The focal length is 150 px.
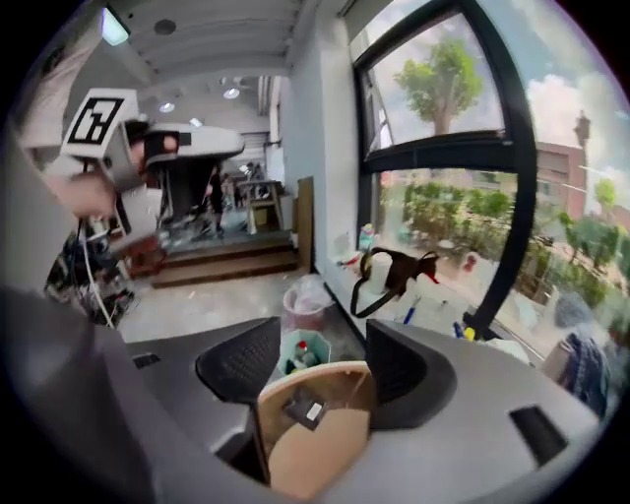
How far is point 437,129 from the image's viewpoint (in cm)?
45.0

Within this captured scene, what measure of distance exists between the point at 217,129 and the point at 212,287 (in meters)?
1.61

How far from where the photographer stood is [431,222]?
28.63 inches

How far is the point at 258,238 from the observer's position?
78.83 inches

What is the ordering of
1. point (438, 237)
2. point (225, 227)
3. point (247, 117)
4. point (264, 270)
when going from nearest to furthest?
point (438, 237) → point (264, 270) → point (225, 227) → point (247, 117)

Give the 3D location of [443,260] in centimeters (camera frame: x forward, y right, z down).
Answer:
(69.1, 68.8, 7.0)

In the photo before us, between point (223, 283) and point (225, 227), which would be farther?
point (225, 227)

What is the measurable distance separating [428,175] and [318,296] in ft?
2.97

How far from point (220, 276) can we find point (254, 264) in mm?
380

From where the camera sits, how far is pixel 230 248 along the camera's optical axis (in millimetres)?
1713

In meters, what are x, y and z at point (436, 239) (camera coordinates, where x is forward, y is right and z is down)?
(0.718, 0.658, -0.047)

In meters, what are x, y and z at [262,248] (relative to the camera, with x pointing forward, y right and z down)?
(1.756, -0.719, 0.008)

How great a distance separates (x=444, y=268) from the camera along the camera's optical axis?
687mm

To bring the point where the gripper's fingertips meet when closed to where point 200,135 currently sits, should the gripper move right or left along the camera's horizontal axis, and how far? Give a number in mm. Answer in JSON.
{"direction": "left", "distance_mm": 104}

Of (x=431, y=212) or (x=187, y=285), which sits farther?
(x=187, y=285)

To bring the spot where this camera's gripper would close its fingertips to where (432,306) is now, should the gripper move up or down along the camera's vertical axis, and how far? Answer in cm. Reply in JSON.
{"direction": "down", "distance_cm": 13.0}

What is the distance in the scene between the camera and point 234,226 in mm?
2495

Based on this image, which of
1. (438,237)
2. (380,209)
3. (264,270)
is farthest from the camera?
(264,270)

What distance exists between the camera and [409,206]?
0.85 metres

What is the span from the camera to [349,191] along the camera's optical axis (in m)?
0.98

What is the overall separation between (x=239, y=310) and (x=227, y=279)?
1.722 feet

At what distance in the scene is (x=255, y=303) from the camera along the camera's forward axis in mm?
1125

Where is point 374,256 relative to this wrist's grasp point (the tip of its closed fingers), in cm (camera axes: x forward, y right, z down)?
(54.1, 25.1, -1.5)

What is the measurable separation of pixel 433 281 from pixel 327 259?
77.1cm

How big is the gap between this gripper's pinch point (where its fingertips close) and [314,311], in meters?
0.71

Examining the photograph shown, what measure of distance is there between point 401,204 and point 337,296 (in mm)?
797

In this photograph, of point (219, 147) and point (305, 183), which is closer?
point (219, 147)
